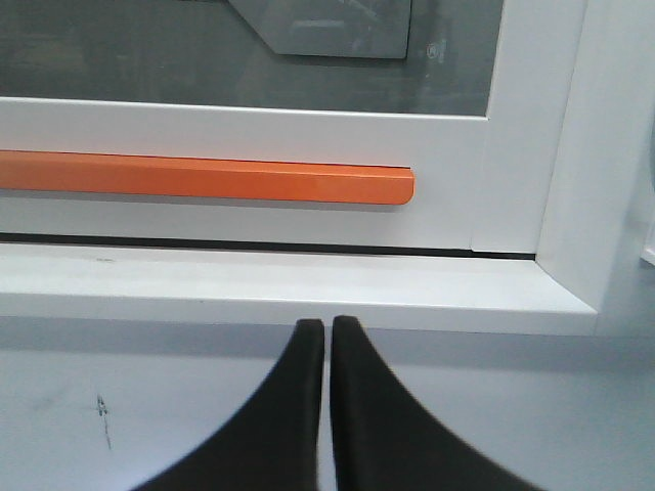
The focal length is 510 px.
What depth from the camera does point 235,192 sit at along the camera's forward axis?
15.37 inches

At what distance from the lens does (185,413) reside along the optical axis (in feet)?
1.389

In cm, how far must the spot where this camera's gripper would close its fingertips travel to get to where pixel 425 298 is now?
23.7

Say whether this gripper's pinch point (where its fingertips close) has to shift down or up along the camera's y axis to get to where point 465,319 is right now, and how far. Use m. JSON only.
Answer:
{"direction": "down", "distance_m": 0.031}

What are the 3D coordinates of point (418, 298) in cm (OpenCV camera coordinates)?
(6.0, 4.8, 34.8)

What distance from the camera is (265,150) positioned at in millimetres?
382

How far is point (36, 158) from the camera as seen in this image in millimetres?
380

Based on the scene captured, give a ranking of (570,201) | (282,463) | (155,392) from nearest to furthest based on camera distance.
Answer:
(282,463), (570,201), (155,392)

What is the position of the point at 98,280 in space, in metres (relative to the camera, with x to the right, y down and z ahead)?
(-0.162, 0.036, 0.355)

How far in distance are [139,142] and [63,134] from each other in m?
0.056

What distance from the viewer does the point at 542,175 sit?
0.378m

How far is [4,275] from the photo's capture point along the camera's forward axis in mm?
379

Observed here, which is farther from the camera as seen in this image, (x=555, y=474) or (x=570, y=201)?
(x=555, y=474)

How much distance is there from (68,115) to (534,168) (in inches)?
13.57

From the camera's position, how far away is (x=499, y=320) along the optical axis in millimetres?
341

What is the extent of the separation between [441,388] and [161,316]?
0.218 metres

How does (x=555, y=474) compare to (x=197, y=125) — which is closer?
(x=197, y=125)

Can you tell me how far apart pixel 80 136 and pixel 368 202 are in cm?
22.1

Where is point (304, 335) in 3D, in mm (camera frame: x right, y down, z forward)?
(-6, 23, 110)

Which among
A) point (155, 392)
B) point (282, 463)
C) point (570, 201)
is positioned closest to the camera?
point (282, 463)

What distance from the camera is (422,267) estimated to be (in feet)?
1.245

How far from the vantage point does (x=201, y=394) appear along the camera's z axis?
410 mm

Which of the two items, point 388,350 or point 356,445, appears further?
point 388,350

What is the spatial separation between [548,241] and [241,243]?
0.233 metres

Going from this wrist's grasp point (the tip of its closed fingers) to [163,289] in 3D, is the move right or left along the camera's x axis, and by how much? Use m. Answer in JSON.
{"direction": "left", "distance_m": 0.115}

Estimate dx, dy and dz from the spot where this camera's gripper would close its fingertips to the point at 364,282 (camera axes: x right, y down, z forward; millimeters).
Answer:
(24, 8, 234)

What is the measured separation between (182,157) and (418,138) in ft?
0.578
